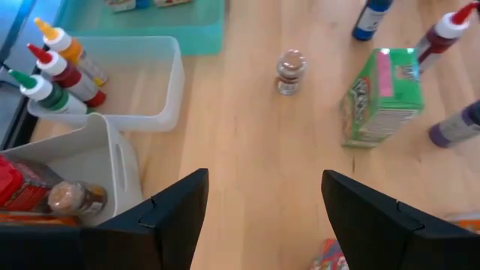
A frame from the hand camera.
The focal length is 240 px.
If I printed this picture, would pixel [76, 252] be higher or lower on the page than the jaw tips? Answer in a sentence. Pixel [76, 252] is lower in the picture.
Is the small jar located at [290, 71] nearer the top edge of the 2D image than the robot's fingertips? Yes.
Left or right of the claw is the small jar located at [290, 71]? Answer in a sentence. The side of the gripper that the small jar located at [290, 71] is on is the right.
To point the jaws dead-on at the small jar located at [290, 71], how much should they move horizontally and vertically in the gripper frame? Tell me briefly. It's 5.4 centimetres to the right and 2.7 centimetres up.
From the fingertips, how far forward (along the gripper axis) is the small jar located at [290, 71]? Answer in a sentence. The small jar located at [290, 71] lies ahead of the gripper tips, along the gripper axis, by 23.9 centimetres.
